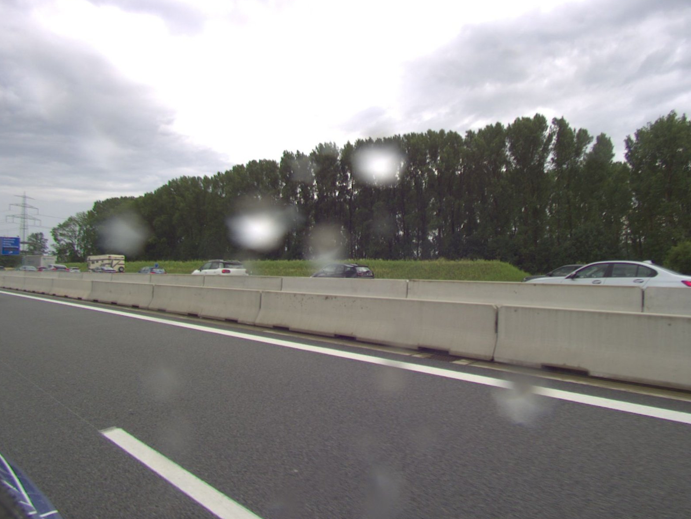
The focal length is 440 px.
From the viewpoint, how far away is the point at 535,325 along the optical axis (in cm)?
611

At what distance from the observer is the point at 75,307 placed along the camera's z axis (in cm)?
1659

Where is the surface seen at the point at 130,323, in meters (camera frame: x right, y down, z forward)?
(-5.59, 1.62, 11.67)

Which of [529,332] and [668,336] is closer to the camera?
[668,336]

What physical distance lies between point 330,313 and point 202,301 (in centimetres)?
516

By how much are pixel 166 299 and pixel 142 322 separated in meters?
2.13

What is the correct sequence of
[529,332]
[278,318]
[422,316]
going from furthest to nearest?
[278,318]
[422,316]
[529,332]

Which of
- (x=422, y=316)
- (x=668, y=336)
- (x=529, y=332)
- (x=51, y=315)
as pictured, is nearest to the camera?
(x=668, y=336)

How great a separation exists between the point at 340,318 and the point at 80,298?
15.7 meters

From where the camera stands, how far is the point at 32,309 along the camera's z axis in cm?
1591

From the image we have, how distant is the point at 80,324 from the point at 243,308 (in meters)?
4.33

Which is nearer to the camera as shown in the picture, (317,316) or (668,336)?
(668,336)

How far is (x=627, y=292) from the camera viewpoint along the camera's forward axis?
9.06 m

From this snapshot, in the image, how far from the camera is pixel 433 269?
52.3 metres

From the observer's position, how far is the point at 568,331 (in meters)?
5.81

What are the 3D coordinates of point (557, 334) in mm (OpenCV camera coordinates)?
(2890, 989, 5891)

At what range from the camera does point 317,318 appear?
9.17 meters

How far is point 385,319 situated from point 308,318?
6.74 ft

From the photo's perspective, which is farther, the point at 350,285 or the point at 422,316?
the point at 350,285

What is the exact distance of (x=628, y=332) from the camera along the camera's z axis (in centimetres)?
532

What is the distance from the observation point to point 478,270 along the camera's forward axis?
157 feet

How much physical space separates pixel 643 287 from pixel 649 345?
4.54m

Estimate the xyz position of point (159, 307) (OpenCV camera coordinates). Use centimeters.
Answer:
(-587, 148, 1410)
